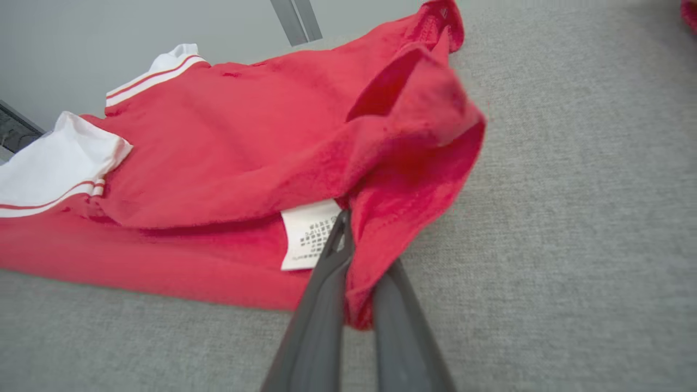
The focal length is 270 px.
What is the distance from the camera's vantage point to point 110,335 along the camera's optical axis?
0.135 metres

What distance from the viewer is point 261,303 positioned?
0.117 meters

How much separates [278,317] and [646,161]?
17.2 cm

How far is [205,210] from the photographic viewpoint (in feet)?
0.453

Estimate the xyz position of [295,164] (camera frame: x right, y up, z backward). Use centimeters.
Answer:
(-2.2, 1.4, -11.9)

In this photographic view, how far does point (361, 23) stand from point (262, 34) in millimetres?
221

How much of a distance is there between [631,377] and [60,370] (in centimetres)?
25.1

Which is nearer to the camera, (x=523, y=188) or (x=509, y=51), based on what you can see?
(x=523, y=188)

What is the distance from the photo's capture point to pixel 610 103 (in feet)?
0.428

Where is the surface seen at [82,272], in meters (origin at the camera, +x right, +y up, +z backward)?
(-0.157, -0.046, -0.154)

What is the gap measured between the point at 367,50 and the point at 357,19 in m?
0.441

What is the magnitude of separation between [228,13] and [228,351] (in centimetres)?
66.6

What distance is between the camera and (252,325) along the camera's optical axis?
117 mm

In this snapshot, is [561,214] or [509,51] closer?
[561,214]

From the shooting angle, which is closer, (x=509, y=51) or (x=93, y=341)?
(x=93, y=341)

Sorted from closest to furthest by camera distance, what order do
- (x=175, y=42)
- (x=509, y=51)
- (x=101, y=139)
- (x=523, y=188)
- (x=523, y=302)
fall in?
(x=523, y=302) < (x=523, y=188) < (x=509, y=51) < (x=101, y=139) < (x=175, y=42)

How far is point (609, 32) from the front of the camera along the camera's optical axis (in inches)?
6.45

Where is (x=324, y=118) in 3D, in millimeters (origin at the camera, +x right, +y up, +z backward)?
(-15, 50, -177)

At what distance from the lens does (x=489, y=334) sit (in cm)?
9.2

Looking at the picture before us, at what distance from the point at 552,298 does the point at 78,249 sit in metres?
0.244

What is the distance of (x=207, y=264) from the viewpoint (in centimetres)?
12.9

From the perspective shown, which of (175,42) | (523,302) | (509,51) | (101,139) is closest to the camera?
(523,302)

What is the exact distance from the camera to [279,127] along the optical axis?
0.598 ft
